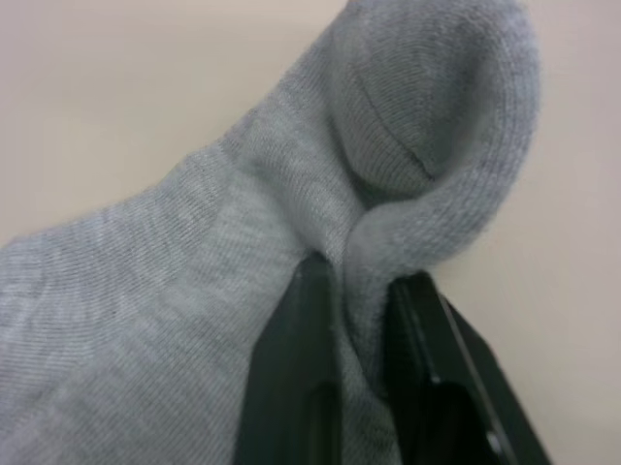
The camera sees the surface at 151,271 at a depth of 98 millimeters.
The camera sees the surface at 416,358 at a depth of 59 millimeters.
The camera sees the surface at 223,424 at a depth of 71 millimeters.
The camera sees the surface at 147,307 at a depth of 92 millimeters.
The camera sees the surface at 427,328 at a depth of 60 millimeters.
